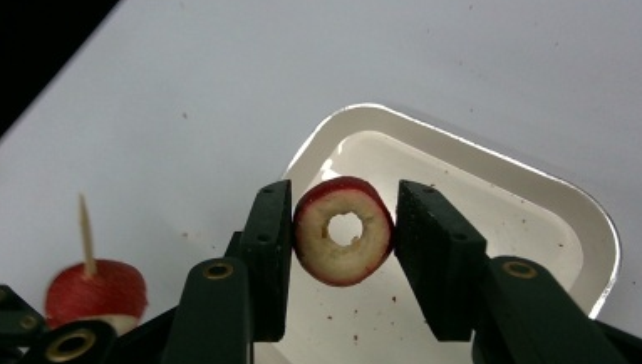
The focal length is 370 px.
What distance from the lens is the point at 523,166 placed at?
16.1 centimetres

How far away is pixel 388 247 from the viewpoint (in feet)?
0.273

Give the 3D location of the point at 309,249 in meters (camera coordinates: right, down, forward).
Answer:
(-0.003, 0.016, 0.084)

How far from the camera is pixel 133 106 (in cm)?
31.2

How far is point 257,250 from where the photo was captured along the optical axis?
0.069 metres

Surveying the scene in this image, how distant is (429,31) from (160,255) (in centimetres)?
22.6

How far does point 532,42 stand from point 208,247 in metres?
0.222

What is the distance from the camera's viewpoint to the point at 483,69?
0.206 meters

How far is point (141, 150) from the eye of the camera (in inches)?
11.26

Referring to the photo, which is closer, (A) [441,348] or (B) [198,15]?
(A) [441,348]

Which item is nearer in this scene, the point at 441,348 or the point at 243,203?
the point at 441,348

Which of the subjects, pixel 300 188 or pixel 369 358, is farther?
pixel 300 188

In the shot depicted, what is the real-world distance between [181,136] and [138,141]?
4.5 cm

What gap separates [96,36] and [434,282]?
17.46 inches

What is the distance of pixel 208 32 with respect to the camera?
0.312 metres

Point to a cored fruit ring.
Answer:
(344,230)

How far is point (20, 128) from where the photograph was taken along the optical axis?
0.367 m

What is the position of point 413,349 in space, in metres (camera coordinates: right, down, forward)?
(0.041, 0.075, 0.163)
